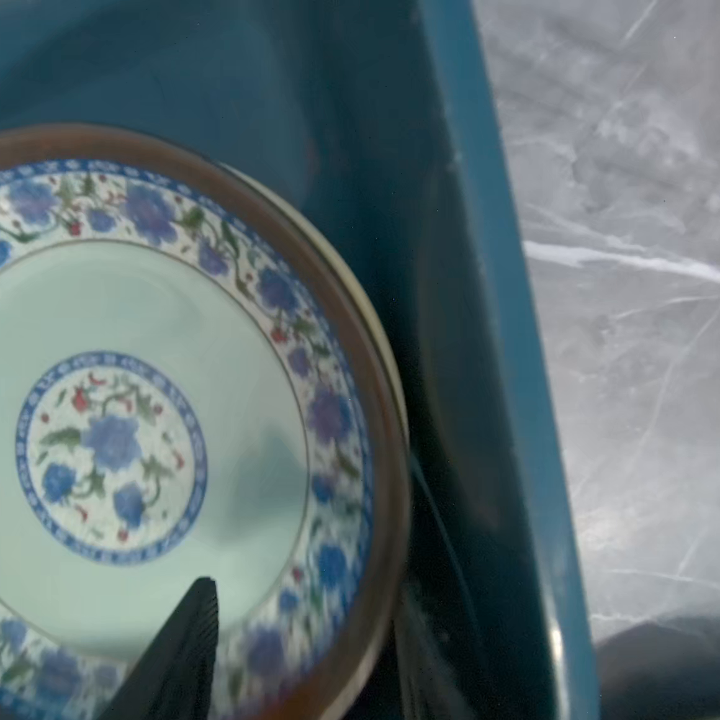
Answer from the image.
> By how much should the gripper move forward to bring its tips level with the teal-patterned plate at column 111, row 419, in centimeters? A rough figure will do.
3 cm
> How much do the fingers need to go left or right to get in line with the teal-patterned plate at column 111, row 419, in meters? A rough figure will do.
left by 0.05 m
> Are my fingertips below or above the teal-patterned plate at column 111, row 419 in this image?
below
